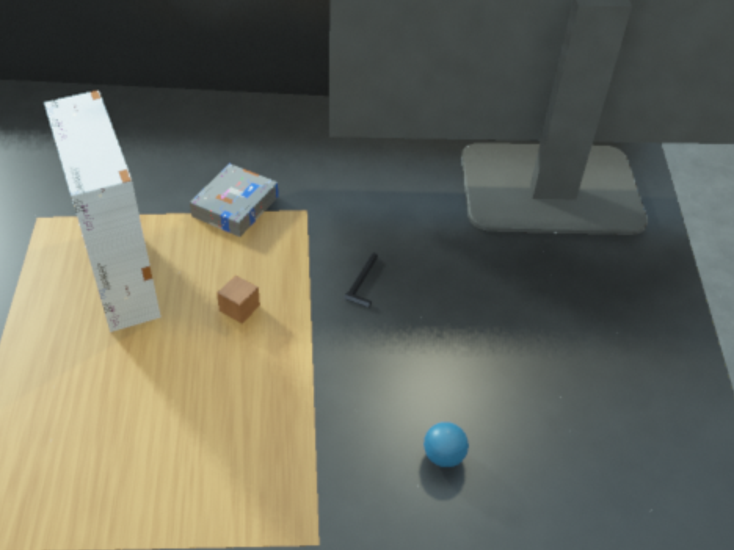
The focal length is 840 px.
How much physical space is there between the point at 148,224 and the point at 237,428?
33.3 centimetres

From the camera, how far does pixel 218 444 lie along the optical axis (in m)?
0.836

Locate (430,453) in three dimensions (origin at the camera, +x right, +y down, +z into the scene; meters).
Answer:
(0.059, 0.171, 0.813)

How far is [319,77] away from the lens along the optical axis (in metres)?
1.254

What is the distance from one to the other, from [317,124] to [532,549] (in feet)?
2.198

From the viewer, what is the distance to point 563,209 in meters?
1.084

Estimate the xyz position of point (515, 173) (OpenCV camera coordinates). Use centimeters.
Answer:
(19.4, -13.5, 113.0)

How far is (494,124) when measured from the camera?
1.043 meters

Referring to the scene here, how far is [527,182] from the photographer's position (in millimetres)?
1118

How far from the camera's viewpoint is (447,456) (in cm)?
80.5

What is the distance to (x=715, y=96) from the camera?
1.016 metres

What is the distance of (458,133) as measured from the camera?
3.455 ft

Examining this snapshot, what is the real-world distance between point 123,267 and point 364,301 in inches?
10.86

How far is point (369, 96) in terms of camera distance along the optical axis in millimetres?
1011

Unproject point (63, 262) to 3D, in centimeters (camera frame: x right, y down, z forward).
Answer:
(-37.3, -1.5, 100.0)
